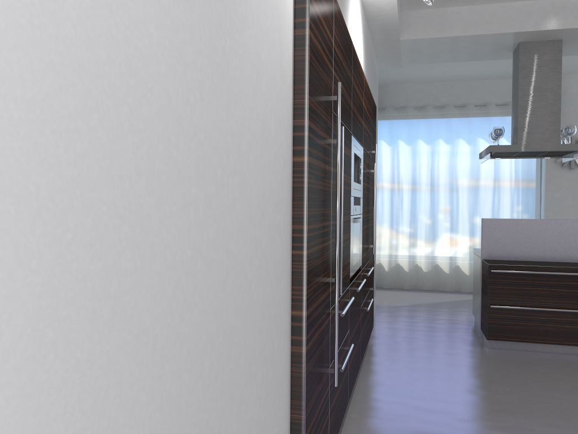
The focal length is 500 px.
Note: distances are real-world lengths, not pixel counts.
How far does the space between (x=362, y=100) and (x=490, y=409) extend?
8.10 ft

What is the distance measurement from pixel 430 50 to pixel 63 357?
5.75 m

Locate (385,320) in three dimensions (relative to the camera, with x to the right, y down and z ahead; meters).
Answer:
(1.20, 1.29, 6.23)

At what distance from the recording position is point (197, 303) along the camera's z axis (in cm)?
112

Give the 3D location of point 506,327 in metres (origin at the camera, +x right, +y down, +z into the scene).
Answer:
(2.16, 1.10, 4.98)

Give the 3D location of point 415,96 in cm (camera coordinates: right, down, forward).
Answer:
(215, -204, 851)

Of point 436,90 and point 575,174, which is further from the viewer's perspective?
point 436,90

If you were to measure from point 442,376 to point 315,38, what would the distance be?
320 cm

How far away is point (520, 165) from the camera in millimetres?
8104

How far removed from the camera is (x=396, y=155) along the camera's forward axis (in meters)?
8.55

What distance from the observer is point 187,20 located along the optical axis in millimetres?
1042

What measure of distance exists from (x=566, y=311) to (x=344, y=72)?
136 inches

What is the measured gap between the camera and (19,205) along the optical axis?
0.61 meters

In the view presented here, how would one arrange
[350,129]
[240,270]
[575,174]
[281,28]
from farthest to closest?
[575,174], [350,129], [281,28], [240,270]

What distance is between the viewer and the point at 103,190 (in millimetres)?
769

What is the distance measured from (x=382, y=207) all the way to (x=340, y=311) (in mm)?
6045

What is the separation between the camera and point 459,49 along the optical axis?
5.66 meters

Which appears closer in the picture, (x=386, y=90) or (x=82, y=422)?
(x=82, y=422)

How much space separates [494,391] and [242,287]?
127 inches

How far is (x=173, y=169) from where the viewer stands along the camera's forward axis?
993 millimetres

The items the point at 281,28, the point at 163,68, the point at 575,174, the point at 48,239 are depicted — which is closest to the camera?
the point at 48,239

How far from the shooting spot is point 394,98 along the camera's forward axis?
8.59 m

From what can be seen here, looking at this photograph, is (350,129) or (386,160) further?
(386,160)
